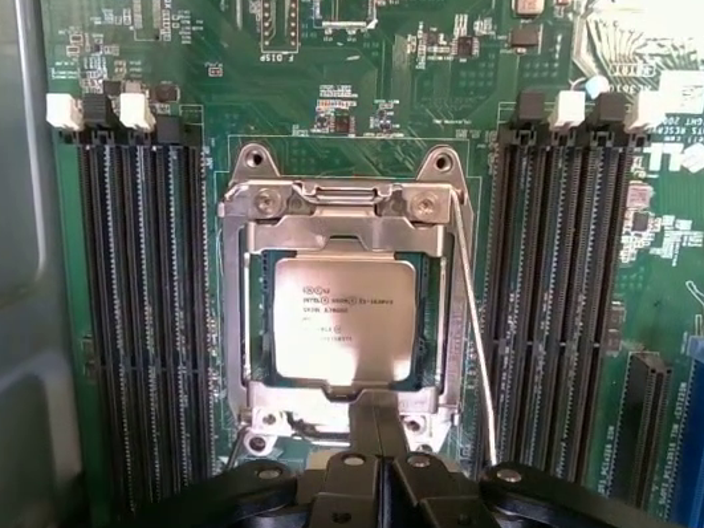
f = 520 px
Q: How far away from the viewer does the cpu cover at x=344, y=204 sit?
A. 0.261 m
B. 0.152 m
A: B
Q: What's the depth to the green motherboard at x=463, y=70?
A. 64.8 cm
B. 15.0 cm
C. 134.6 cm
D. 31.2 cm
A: B
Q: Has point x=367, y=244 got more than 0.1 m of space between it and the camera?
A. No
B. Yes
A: B
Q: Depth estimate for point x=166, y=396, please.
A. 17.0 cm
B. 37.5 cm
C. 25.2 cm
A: A
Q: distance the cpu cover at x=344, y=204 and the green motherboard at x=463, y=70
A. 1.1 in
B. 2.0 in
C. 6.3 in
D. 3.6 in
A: B
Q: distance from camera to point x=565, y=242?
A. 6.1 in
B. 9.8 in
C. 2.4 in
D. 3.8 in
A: A
